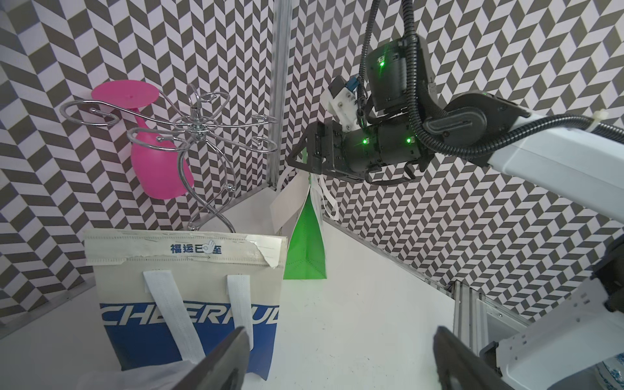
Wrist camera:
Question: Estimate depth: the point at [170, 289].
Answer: 250 mm

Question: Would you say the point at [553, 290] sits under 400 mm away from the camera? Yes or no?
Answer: no

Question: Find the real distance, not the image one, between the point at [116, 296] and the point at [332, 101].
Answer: 354 mm

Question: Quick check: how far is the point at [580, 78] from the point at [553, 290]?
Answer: 474 mm

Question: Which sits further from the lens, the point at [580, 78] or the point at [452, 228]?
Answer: the point at [452, 228]

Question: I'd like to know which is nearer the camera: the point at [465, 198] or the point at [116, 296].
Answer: the point at [116, 296]

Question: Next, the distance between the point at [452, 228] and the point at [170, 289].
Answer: 642 mm

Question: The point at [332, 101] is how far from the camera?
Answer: 333 mm

